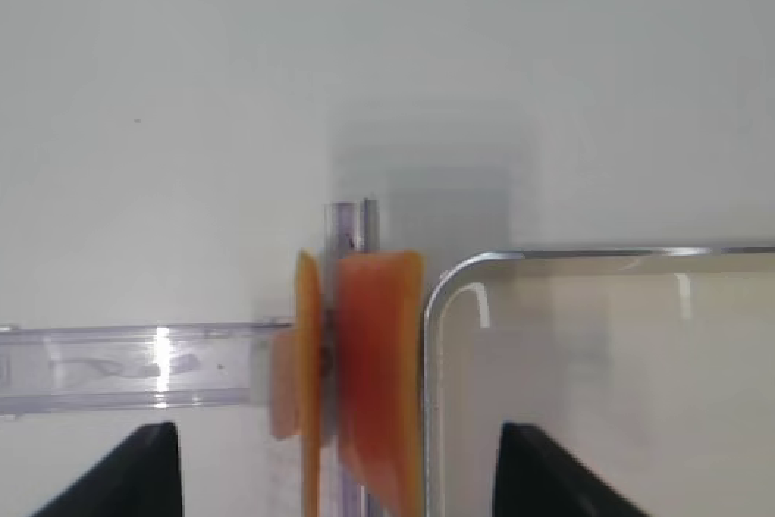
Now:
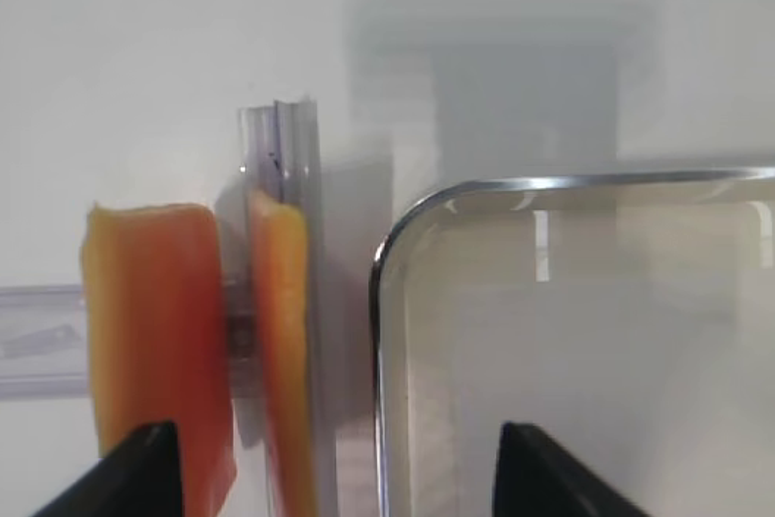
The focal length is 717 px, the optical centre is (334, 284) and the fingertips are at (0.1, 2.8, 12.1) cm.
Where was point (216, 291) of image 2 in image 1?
[318, 327]
